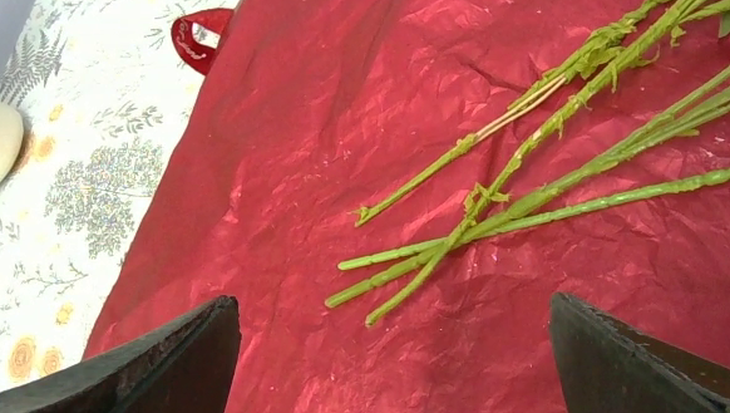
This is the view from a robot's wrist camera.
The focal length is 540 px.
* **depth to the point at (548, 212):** 26 cm
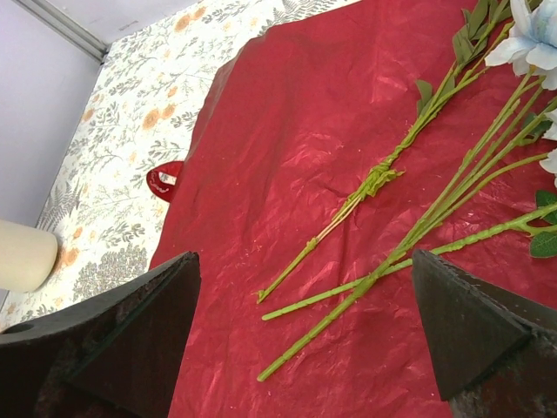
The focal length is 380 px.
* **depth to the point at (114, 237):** 54 cm
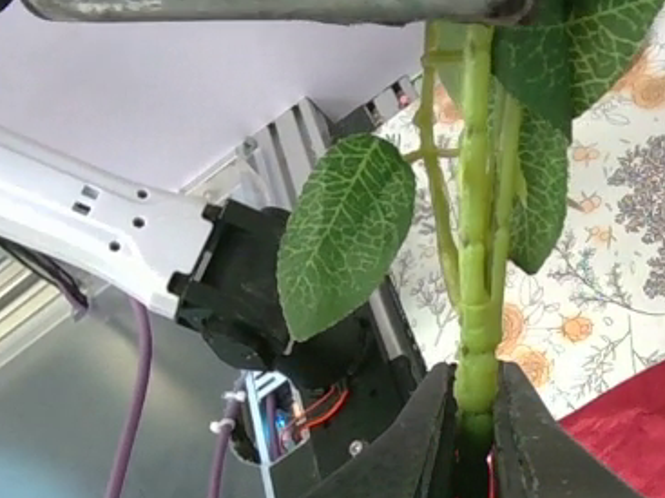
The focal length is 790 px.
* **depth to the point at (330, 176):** 12 cm
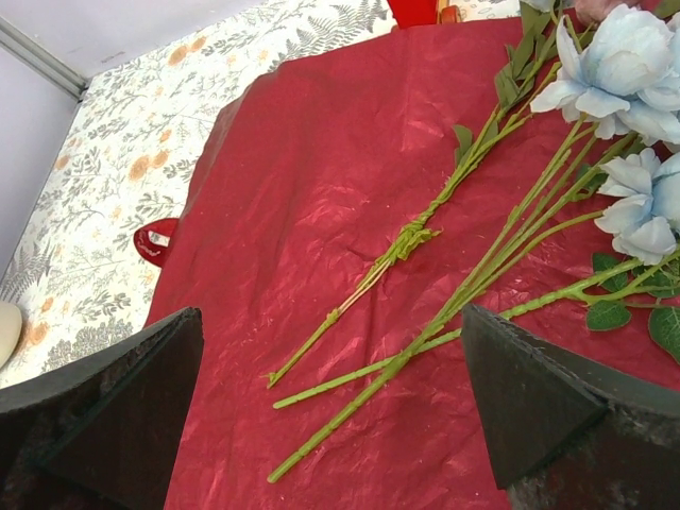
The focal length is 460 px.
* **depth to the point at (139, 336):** 11 cm
